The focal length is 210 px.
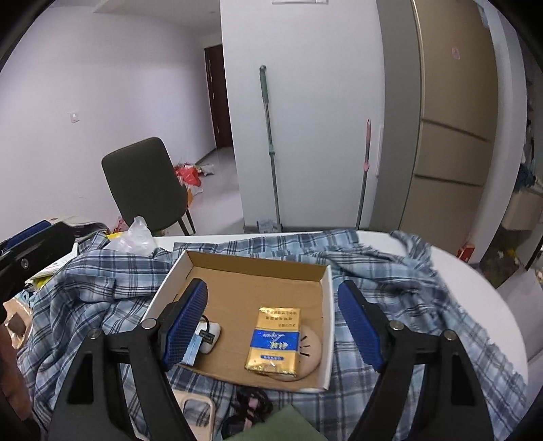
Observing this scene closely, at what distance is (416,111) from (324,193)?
32.80 inches

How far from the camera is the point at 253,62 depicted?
0.937m

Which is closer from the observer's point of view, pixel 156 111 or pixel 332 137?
pixel 332 137

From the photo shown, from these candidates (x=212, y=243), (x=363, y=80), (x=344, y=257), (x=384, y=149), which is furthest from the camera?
(x=384, y=149)

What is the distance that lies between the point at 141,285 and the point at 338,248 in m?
0.366

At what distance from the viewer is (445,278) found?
28.7cm

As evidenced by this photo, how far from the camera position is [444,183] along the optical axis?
2.310 feet

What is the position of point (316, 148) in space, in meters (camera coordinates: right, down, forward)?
(0.280, -0.479, 1.202)

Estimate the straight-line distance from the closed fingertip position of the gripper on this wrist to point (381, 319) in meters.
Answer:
0.072

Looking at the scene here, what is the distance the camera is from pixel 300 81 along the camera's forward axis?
978mm

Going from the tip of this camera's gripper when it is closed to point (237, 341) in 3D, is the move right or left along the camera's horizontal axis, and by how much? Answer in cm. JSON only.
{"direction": "left", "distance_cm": 4.6}

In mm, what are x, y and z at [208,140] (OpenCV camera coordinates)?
(-1168, -1630, 3585)

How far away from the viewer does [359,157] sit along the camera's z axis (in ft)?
3.890

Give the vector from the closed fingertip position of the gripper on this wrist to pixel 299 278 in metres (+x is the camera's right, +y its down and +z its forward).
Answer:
(0.045, 0.046, 0.194)

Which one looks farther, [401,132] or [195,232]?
[195,232]

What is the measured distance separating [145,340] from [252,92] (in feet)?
4.260

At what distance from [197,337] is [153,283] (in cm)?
15.6

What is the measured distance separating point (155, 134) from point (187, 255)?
2466 millimetres

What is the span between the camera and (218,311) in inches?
11.19

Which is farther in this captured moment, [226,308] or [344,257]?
[344,257]

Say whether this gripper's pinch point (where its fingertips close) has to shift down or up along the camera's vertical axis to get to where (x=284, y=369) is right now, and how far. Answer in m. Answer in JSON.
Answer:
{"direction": "down", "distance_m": 0.114}

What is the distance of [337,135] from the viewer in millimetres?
1134

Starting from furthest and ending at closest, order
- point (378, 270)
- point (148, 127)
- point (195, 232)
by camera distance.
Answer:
point (148, 127) → point (195, 232) → point (378, 270)

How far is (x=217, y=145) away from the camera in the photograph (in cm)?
390.5

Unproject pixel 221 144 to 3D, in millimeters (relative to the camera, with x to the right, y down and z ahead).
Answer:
(-980, -1655, 3874)

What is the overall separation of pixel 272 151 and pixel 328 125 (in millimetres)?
381

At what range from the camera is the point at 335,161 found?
123.1 centimetres
